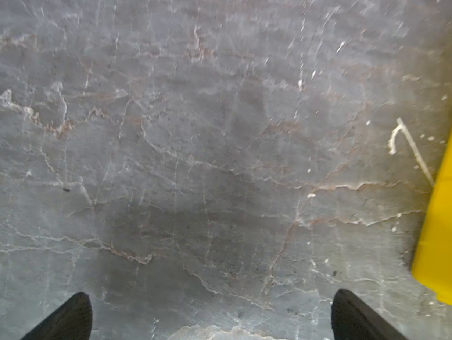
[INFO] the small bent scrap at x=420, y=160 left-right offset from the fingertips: right 148mm
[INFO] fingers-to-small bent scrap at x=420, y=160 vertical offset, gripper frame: up 18mm
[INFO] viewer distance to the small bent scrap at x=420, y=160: 172mm
